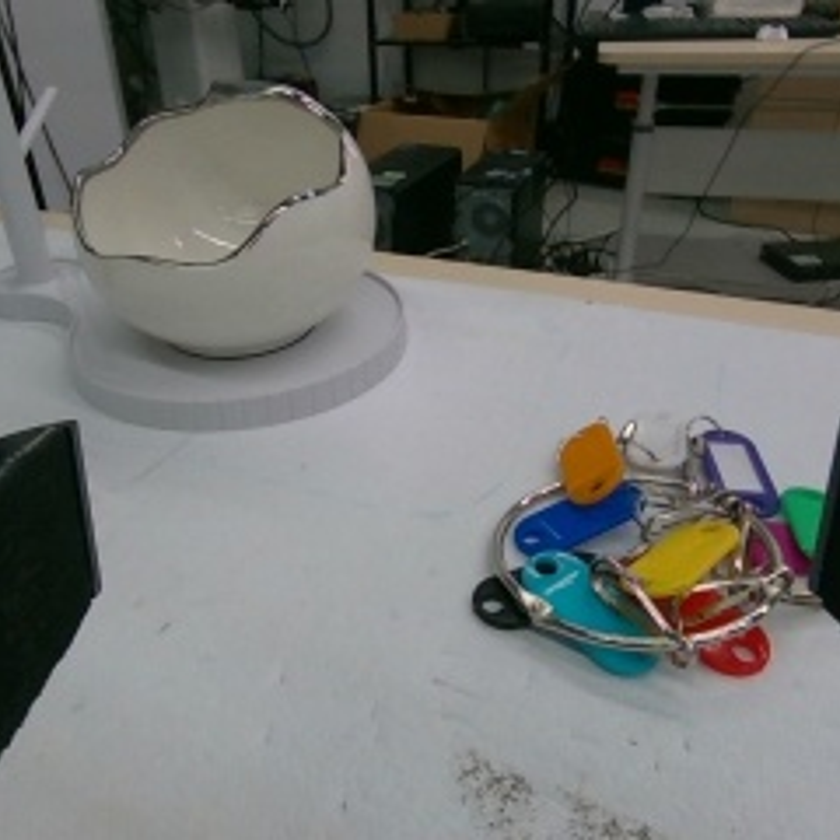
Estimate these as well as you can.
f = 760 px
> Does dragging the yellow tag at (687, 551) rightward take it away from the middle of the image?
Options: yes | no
yes
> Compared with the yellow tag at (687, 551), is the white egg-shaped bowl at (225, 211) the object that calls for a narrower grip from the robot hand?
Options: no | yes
no
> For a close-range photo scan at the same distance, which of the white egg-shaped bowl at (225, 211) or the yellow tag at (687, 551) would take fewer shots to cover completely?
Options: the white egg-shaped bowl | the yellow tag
the yellow tag
